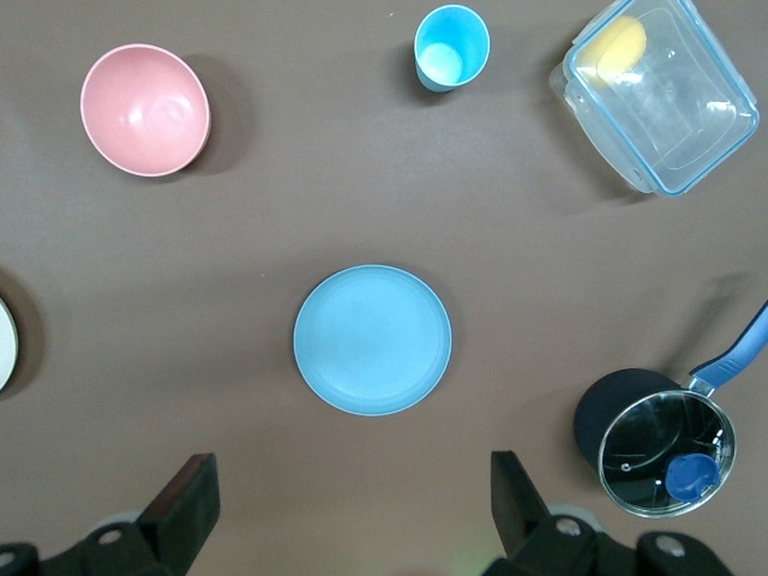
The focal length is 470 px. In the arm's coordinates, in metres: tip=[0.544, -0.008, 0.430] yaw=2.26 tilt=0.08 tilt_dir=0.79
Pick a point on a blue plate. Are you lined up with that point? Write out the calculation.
Blue plate: at (373, 340)
Spot straight below the gripper: (372, 272)
Gap right in the image: about 0.000 m
Gap up in the image: about -0.089 m
Image right, in the arm's axes = (cos(yaw), sin(yaw)) = (cos(2.26), sin(2.26)) = (-0.636, 0.772)
Image up, in the arm's axes = (-sin(yaw), cos(yaw)) = (-0.772, -0.636)
Move = gap right * image right + gap up * image up = 0.000 * (-0.636, 0.772) + (-0.089) * (-0.772, -0.636) = (0.069, 0.057) m
Goal = tip + move = (0.544, -0.008) + (0.069, 0.057) = (0.613, 0.049) m
Length of the move = sqrt(0.069^2 + 0.057^2) = 0.089 m
Lined up (within 0.02 m)? 0.089 >= 0.02, so no
